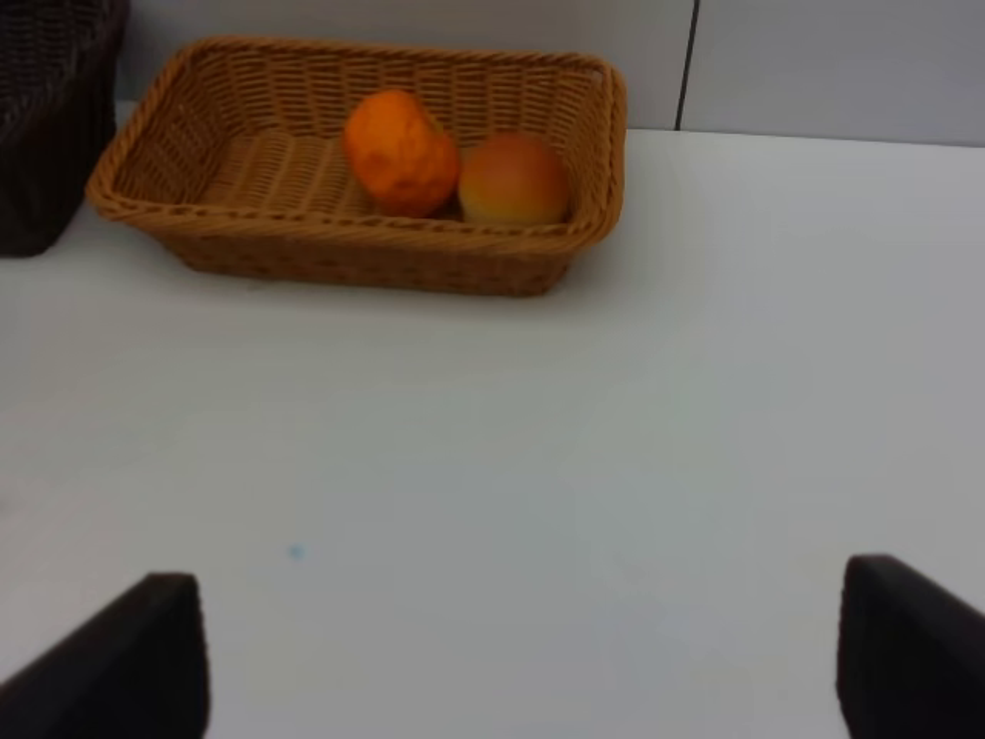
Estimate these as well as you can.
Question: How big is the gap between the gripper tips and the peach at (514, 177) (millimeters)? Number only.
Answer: 396

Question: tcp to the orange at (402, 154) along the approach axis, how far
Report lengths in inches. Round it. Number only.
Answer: 16

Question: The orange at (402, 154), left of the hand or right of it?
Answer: left

